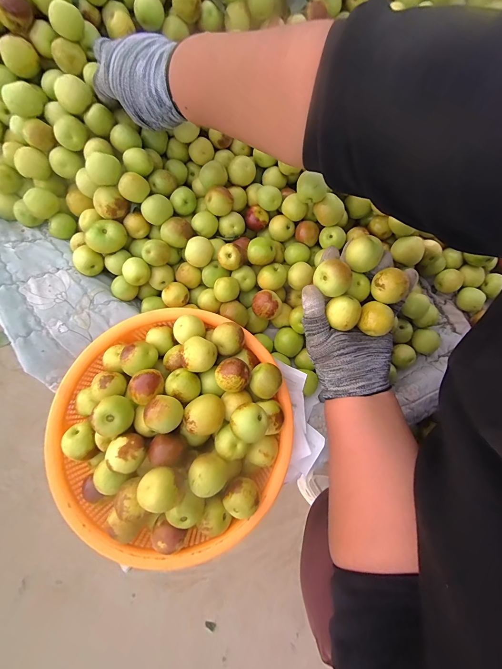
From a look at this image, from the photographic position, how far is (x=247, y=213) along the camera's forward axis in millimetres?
417

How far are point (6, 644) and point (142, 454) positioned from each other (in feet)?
3.41

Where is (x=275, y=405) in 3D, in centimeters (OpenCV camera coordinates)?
(2.7, 7.7, 33.0)

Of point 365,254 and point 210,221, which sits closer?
point 365,254

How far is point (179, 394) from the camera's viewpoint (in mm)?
311

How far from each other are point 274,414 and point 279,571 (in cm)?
71.7

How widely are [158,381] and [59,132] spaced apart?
0.33 meters

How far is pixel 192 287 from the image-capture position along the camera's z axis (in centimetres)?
41.9

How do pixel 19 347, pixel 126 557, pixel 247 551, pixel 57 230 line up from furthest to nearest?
pixel 247 551 → pixel 57 230 → pixel 19 347 → pixel 126 557

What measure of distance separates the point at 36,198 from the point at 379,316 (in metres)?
0.45

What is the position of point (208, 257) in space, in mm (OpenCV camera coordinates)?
(-56, -104, 393)

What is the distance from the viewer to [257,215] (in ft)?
1.35

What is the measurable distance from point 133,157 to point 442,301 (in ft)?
1.55

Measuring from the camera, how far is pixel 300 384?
38.0 cm

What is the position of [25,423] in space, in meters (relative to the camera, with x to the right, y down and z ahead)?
(-0.618, 0.241, 0.855)

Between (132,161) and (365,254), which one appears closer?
(365,254)

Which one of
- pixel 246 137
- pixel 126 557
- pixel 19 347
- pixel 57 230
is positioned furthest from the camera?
pixel 57 230

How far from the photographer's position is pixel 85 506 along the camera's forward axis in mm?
339

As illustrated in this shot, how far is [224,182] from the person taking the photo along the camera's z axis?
40.0 centimetres

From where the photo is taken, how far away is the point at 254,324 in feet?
1.38

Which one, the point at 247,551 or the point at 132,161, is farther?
the point at 247,551

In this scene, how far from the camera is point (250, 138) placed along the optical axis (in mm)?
277

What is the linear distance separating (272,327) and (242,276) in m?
0.09
